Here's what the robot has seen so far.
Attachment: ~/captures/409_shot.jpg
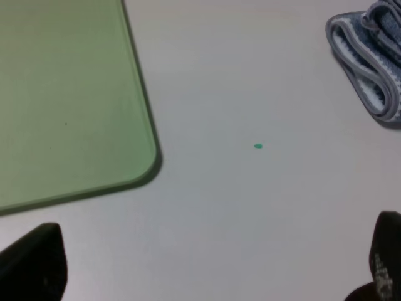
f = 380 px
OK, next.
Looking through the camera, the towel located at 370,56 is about 16.6 in away.
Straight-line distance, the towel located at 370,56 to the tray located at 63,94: 13.3 in.
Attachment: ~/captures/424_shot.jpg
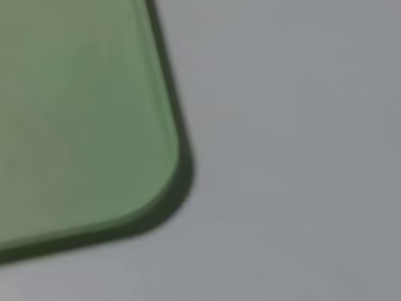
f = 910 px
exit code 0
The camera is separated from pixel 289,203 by 15.0 in.
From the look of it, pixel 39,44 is 16.6 in from the camera.
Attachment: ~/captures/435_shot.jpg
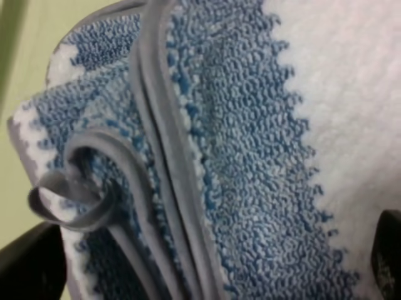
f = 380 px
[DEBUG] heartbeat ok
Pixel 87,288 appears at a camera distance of 4.1 in.
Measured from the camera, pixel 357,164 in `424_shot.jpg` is 15.4 in away.
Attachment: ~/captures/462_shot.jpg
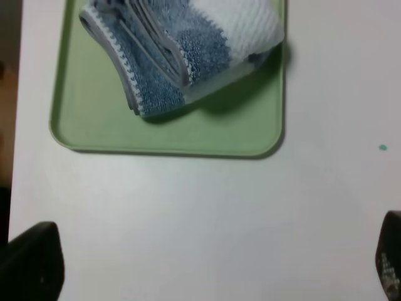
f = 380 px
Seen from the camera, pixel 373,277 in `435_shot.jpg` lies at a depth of 3.9 in.
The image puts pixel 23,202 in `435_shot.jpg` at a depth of 7.5 in.
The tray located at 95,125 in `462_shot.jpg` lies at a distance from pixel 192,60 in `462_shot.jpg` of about 6.1 in.
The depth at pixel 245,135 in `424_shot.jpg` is 15.7 in.
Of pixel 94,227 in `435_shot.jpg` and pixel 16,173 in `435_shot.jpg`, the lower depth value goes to pixel 94,227 in `435_shot.jpg`.
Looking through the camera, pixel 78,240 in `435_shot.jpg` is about 4.1 in away.
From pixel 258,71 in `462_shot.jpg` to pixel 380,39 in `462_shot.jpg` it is 5.6 in.
